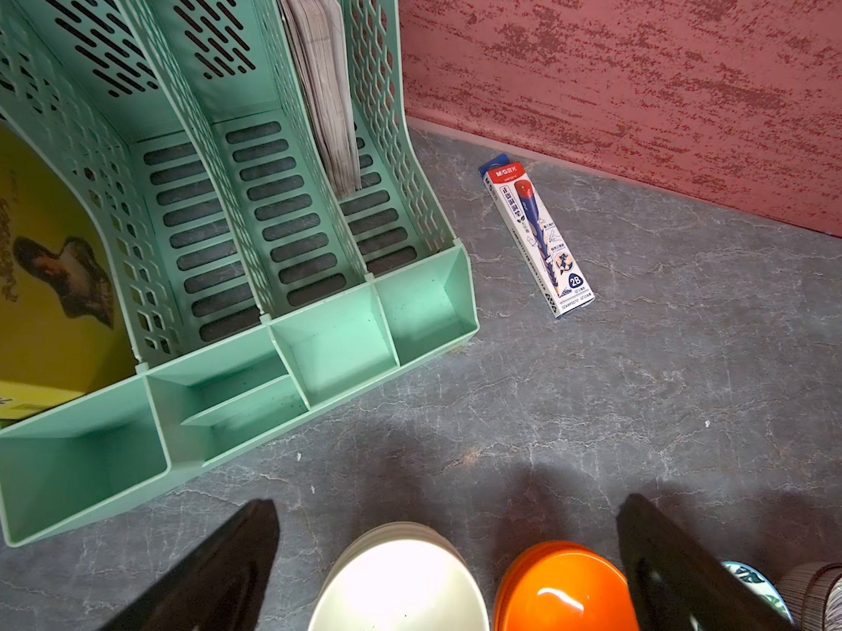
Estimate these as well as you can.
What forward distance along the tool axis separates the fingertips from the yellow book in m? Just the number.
0.112
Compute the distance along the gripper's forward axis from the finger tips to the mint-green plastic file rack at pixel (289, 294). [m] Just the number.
0.257
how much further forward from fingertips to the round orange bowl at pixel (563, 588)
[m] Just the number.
0.097
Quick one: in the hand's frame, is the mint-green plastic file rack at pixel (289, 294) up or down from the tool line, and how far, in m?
down: 0.055
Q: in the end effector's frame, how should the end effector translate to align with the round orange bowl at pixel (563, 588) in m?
right: 0.093, then down: 0.224
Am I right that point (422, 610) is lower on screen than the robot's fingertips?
yes
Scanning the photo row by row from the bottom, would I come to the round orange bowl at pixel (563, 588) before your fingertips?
yes
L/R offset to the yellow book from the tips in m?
left: 0.235
